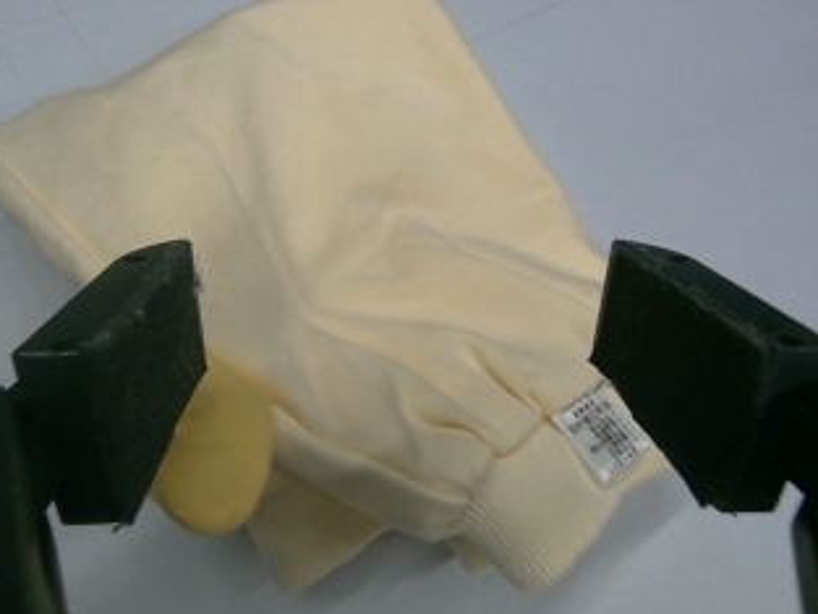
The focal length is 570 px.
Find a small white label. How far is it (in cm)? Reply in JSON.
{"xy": [602, 435], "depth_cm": 14.5}
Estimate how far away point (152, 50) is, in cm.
23.8
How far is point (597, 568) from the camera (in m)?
0.171
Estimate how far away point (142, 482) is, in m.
0.081
